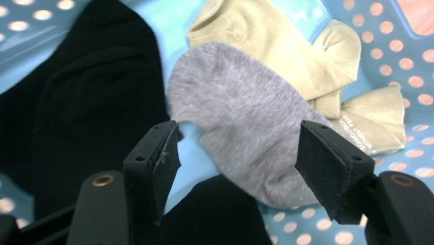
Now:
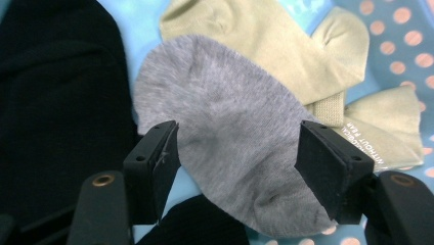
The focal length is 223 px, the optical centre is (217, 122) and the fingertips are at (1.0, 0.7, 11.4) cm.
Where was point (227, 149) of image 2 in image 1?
[243, 135]
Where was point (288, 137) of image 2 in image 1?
[293, 126]
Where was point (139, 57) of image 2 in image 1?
[172, 60]
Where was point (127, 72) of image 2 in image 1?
[162, 72]
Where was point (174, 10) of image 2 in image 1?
[200, 23]
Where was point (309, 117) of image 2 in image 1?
[311, 111]
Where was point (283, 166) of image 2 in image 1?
[289, 150]
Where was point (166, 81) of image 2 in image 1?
[194, 79]
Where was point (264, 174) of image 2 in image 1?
[273, 157]
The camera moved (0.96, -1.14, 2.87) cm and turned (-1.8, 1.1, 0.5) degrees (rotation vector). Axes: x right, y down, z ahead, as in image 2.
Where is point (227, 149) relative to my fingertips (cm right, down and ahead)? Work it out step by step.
In image 1: (243, 135)
Lens distortion: small
Without the rotation = (243, 135) rotated by (1.8, -1.1, -0.5) degrees = (239, 128)
Disparity in y = 128 − 149 = -21 px
Pixels from centre = 128 − 122 = 6 px
Depth = (focal length × move down − pixels from centre × move ahead) ÷ disparity = (223 × (-1.14) − 6 × 2.87) ÷ (-21) = (-254.22 − 17.22) ÷ (-21) = -271.44 ÷ (-21) = 12.9 cm
Right of the camera = (x − centre x) × depth ÷ focal length = (227 − 217) × 12.9 ÷ 223 = 0.6 cm
Down from the camera = (y − centre y) × depth ÷ focal length = (149 − 122) × 12.9 ÷ 223 = 1.6 cm
Offset = (right, down, depth) − fingertips = (0.6, 1.6, 12.9) − (1.0, 0.7, 11.4) = (-0.4, 0.9, 1.5) cm
Between the fingers? maybe
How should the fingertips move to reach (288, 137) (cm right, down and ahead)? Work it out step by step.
In image 1: (293, 126)
Lens distortion: small
Without the rotation = (293, 126) rotated by (1.8, -1.1, -0.5) degrees = (288, 118)
Disparity in y = 118 − 137 = -19 px
Pixels from centre = 118 − 122 = -4 px
Depth = (focal length × move down − pixels from centre × move ahead) ÷ disparity = (223 × (-1.14) − (-4) × 2.87) ÷ (-19) = (-254.22 − (-11.48)) ÷ (-19) = -242.74 ÷ (-19) = 12.8 cm
Right of the camera = (x − centre x) × depth ÷ focal length = (288 − 217) × 12.8 ÷ 223 = 4.1 cm
Down from the camera = (y − centre y) × depth ÷ focal length = (137 − 122) × 12.8 ÷ 223 = 0.9 cm
Offset = (right, down, depth) − fingertips = (4.1, 0.9, 12.8) − (1.0, 0.7, 11.4) = (3.1, 0.2, 1.4) cm
Between the fingers? maybe
